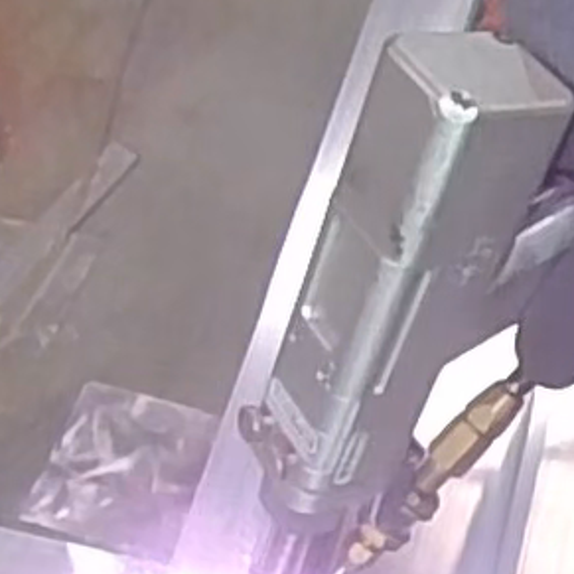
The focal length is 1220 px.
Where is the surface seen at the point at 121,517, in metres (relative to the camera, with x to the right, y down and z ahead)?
(-0.095, 0.132, 0.694)

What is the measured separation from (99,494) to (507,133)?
48.4cm

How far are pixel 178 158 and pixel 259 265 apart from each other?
0.687ft

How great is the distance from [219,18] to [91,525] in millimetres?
1289

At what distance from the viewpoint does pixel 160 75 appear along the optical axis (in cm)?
181.2

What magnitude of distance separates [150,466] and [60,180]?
41.61 inches

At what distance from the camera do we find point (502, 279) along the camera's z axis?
31.0 cm

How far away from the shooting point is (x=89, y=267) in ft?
5.216

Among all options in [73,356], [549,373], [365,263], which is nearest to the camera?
[365,263]

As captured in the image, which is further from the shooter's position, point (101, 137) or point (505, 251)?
point (101, 137)

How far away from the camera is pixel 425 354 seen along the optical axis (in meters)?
0.314

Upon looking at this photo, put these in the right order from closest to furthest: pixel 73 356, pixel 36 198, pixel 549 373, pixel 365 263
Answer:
pixel 365 263 < pixel 549 373 < pixel 73 356 < pixel 36 198

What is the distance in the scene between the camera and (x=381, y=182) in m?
0.288

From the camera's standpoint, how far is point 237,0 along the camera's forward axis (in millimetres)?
1878

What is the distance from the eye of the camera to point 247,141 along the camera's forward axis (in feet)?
5.707

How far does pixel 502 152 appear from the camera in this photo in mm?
279

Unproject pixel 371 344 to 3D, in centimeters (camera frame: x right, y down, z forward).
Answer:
(2.1, 1.4, 30.6)

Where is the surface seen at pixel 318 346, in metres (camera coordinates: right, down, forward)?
(0.008, 0.016, 0.321)

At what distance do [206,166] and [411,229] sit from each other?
143.9 centimetres

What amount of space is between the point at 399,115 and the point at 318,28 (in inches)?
63.62

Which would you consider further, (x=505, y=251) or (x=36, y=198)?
(x=36, y=198)

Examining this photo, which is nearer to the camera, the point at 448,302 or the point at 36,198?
the point at 448,302

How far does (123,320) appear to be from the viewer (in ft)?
5.111
